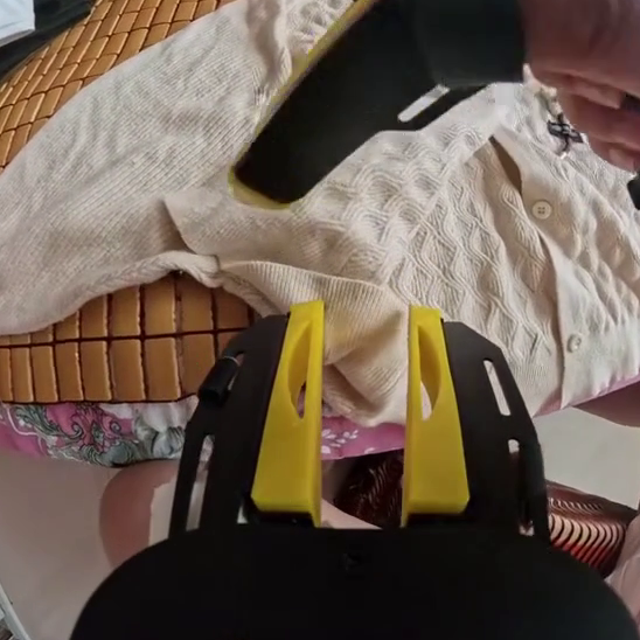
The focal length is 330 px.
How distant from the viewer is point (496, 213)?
22.1cm

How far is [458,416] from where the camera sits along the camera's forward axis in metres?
0.07

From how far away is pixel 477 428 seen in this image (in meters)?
0.07

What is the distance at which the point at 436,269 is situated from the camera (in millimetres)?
210

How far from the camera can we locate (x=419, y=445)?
70 mm

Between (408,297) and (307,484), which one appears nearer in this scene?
(307,484)

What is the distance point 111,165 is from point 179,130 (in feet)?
0.18

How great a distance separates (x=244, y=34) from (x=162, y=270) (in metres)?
0.24

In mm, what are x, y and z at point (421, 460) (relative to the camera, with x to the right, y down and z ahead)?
(22, 32, 67)

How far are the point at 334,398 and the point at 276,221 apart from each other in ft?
0.36

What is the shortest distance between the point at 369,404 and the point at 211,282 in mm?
116

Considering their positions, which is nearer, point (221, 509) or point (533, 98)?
point (221, 509)

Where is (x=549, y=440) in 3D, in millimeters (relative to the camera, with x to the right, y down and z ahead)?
(646, 361, 758)

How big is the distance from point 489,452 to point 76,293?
214 mm

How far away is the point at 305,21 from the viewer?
0.24 metres

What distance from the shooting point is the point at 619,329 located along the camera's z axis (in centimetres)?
22.5

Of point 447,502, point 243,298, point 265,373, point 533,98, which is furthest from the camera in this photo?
point 533,98

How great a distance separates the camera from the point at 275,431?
7.7cm

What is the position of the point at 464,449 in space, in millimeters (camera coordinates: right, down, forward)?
(32, 30, 68)

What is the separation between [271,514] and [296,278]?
131 mm

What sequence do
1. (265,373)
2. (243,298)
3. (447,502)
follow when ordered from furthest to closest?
(243,298) > (265,373) > (447,502)

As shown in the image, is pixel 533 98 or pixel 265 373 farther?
pixel 533 98

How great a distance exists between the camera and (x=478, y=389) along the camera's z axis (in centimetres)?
8.0
